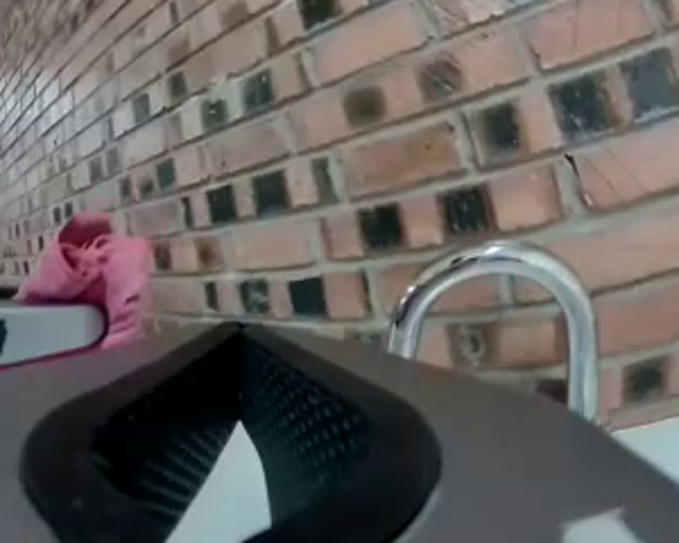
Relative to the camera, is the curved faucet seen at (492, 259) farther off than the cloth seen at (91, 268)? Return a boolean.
True

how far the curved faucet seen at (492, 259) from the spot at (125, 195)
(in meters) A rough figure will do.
0.53 meters

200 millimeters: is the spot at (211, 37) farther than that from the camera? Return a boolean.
True

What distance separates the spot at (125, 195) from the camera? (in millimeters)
488 millimeters

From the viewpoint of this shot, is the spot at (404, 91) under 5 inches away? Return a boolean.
False

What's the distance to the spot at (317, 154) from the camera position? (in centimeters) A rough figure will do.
34 centimeters

